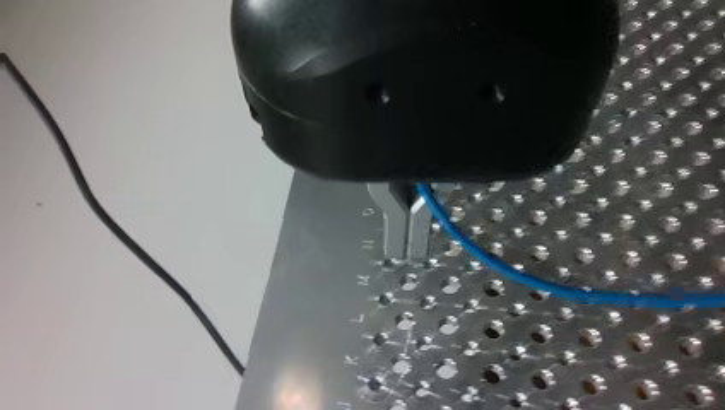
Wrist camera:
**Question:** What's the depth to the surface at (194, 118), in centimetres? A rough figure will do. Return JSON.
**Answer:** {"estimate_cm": 34}

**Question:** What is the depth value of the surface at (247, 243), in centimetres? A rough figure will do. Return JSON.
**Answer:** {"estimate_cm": 28}

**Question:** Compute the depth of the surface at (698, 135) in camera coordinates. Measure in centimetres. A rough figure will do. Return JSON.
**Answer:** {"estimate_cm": 27}

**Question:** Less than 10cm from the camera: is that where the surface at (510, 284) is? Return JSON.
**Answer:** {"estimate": false}

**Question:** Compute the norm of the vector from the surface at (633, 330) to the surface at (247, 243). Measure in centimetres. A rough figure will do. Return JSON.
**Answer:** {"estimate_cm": 19}

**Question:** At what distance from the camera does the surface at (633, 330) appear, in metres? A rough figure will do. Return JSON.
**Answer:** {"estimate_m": 0.23}

